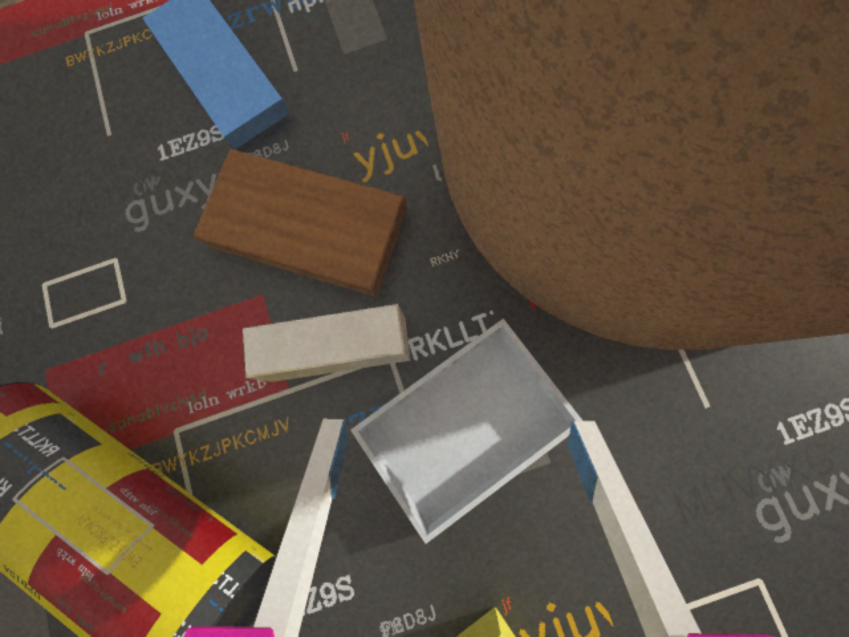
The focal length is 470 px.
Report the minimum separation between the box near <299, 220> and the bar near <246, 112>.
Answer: approximately 0.4 in
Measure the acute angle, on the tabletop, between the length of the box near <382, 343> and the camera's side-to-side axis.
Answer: approximately 8 degrees
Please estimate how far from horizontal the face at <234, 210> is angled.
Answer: approximately 0 degrees
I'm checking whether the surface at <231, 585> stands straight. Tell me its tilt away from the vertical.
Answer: approximately 39 degrees
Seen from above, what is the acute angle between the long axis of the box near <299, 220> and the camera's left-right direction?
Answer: approximately 18 degrees
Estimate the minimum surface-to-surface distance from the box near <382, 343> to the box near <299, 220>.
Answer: approximately 0.4 in
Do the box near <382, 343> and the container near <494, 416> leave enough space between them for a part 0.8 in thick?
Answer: no
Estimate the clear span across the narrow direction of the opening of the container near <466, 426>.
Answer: approximately 1.9 in
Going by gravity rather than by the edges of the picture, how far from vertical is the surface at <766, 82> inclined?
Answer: approximately 2 degrees
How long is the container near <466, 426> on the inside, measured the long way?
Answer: approximately 2.9 in
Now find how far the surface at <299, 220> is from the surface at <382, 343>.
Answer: approximately 2.9 in
